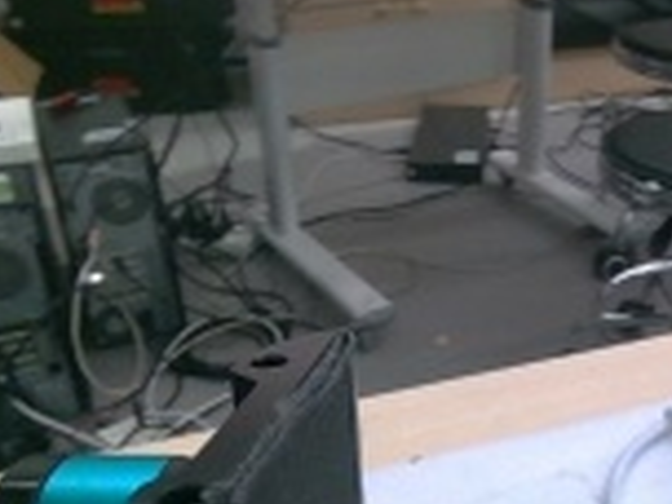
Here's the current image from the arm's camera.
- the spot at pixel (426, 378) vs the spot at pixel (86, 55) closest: The spot at pixel (426, 378)
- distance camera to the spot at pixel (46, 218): 4.9 ft
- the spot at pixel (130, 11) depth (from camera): 8.7 ft
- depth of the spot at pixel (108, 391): 5.2 ft
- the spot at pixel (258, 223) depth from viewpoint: 6.6 ft
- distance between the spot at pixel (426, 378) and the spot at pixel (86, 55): 4.9 ft
